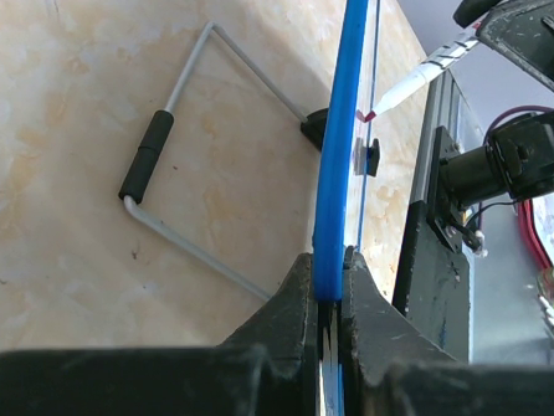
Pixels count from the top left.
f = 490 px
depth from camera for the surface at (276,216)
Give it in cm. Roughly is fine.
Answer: 31 cm
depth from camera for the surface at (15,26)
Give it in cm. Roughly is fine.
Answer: 21 cm
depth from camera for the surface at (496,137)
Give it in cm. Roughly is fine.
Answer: 51 cm
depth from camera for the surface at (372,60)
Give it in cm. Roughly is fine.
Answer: 53 cm
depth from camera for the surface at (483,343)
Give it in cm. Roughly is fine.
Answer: 52 cm
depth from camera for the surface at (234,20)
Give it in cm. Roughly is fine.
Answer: 34 cm
